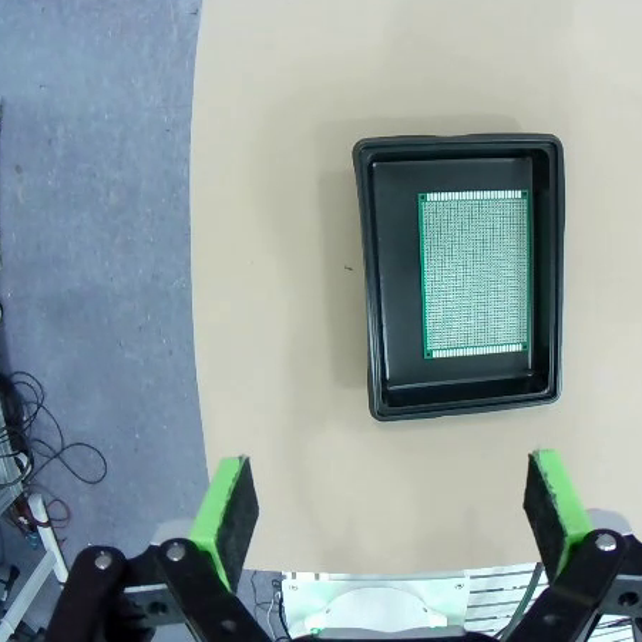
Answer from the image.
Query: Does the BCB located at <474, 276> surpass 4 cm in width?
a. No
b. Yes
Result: b
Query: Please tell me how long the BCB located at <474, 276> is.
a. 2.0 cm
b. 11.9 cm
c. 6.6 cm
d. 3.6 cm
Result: b
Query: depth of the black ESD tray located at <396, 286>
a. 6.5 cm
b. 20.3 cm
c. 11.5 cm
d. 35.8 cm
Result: d
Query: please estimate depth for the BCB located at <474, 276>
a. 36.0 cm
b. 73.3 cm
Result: a
